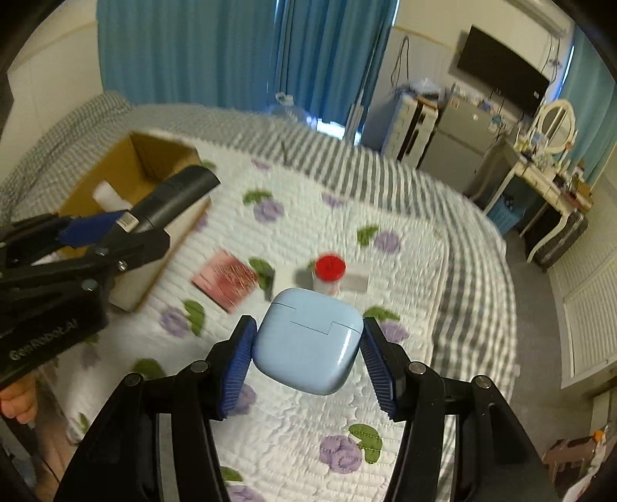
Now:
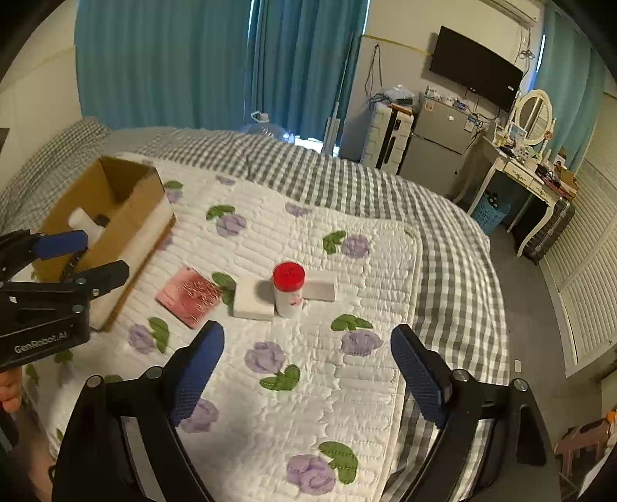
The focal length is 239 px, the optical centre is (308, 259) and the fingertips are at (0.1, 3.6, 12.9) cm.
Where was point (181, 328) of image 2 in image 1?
[218, 312]
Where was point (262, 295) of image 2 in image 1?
[301, 283]
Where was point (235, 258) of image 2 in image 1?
[272, 245]
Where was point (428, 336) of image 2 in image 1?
[448, 333]
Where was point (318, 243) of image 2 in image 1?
[353, 236]
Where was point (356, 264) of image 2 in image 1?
[388, 259]
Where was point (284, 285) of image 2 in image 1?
[325, 276]
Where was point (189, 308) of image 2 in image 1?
[226, 291]
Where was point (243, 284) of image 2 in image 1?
[281, 271]
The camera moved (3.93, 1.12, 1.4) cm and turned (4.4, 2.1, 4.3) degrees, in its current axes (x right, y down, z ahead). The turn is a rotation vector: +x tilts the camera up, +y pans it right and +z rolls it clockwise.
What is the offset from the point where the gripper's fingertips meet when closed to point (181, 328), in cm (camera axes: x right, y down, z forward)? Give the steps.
In image 1: (218, 312)
Lens distortion: too large to triangulate
Estimated depth ≈ 26.0 cm
Right of the camera ≈ -15.8 cm
Down from the camera ≈ 8.6 cm
From the fingertips = (right, down, depth) - fingertips = (-15.8, 8.6, 26.0) - (0.1, 3.6, 12.9) = (-15.9, 5.0, 13.1) cm
If I closed now, would that point be between the fingertips? no
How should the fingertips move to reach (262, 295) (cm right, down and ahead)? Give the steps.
In image 1: (301, 283)
Lens distortion: small
Without the rotation = (301, 283) rotated by (-4.4, -2.1, -4.3) degrees = (295, 303)
Disparity in x = 295 - 262 = 33 px
Pixels from centre = 295 - 308 = -13 px
Depth = (focal length · move right - pixels from centre · move ahead) / disparity = (239 · 3.93 - (-13) · 1.4) / 33 = (939.27 - (-18.2)) / 33 = 957.47 / 33 = 29.0 cm
Right of the camera = (x - centre x) · depth / focal length = (262 - 308) · 29.0 / 239 = -5.6 cm
Down from the camera = (y - centre y) · depth / focal length = (295 - 259) · 29.0 / 239 = 4.4 cm
From the fingertips = (right, down, depth) - fingertips = (-5.6, 4.4, 29.0) - (0.1, 3.6, 12.9) = (-5.7, 0.8, 16.1) cm
If I closed now, would that point be between the fingertips? no
